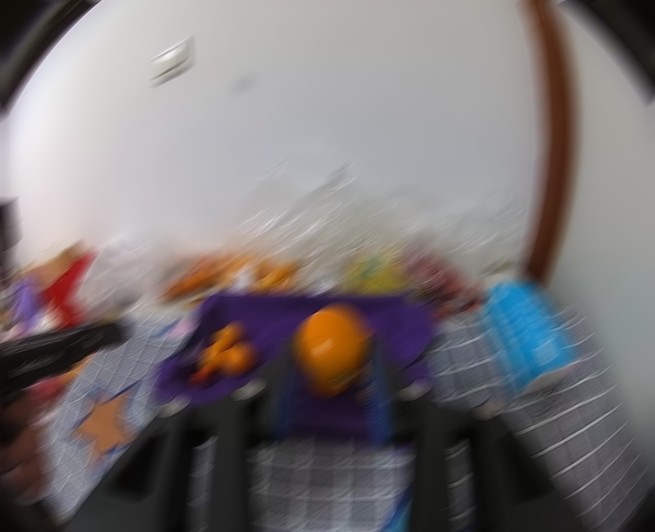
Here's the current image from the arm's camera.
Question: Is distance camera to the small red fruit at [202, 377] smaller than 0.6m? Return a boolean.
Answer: True

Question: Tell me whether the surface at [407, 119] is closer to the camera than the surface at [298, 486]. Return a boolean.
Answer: False

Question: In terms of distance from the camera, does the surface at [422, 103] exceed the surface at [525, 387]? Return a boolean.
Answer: True

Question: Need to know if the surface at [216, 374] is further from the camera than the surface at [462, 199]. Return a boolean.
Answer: False

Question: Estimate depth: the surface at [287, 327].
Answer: ~0.384m

